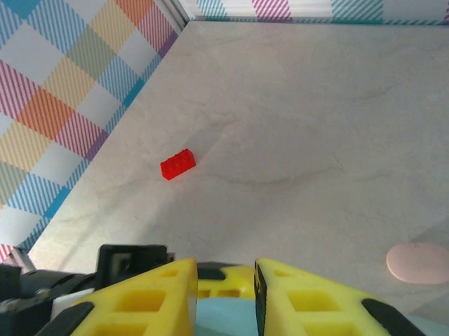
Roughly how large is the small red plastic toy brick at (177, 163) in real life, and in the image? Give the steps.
Actual span ≈ 6.6 cm
Opposite edges: (162, 173), (193, 155)
Span in the image = √((193 - 162)² + (173 - 155)²) = 36 px
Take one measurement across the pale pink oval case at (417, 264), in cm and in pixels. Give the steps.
Actual span ≈ 4.1 cm
Opposite edges: (417, 243), (417, 283)
Span in the image = 283 - 243 = 40 px
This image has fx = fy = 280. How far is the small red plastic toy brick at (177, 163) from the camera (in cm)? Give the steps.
Depth = focal length × actual span / span in the image = 280 × 6.6 / 36 = 51.3 cm
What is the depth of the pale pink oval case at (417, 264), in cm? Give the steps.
Depth = focal length × actual span / span in the image = 280 × 4.1 / 40 = 28.7 cm
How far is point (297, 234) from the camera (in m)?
0.377
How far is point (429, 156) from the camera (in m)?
0.346
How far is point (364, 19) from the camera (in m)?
0.491
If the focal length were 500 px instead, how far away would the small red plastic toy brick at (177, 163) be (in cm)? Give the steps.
Depth = focal length × actual span / span in the image = 500 × 6.6 / 36 = 91.7 cm
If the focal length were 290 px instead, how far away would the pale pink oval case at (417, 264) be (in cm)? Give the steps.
Depth = focal length × actual span / span in the image = 290 × 4.1 / 40 = 29.7 cm
